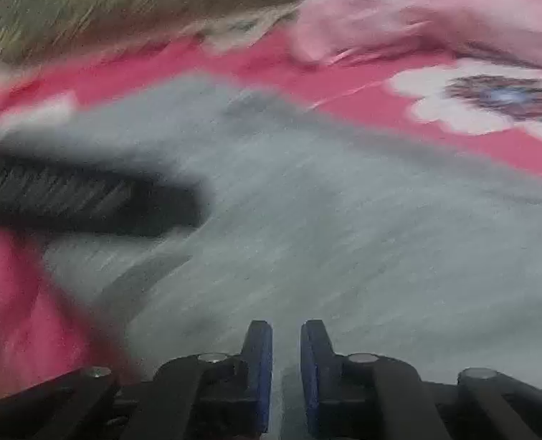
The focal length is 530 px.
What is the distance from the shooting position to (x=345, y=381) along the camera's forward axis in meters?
0.095

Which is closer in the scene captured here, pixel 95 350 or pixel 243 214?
pixel 95 350

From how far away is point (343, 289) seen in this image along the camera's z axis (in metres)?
0.200

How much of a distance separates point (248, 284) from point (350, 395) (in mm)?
109

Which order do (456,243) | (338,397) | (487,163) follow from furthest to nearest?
(487,163)
(456,243)
(338,397)

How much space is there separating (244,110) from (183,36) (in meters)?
0.375

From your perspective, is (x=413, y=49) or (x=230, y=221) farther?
(x=413, y=49)

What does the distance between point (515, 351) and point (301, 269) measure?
8.7cm

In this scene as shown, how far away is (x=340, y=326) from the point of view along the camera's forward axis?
0.188 metres

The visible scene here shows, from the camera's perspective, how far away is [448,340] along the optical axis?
0.181 meters

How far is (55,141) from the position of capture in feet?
0.880

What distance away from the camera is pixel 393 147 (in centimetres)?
29.9

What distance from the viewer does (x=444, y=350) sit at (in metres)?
0.177

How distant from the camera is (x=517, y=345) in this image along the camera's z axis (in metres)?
0.176

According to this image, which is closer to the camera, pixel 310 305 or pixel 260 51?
pixel 310 305

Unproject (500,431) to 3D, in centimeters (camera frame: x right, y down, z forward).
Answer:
(3.2, 3.0, 6.7)

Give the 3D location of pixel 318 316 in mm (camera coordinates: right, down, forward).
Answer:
(17, 34, 189)

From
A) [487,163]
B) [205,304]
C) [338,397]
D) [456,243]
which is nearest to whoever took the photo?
[338,397]

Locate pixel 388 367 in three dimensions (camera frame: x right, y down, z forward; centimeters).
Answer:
(2.1, 2.7, 9.2)

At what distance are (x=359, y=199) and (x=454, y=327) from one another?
7.4 cm

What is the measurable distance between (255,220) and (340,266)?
0.043m

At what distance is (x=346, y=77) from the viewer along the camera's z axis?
0.535 metres

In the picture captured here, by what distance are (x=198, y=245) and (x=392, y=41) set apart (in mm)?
453
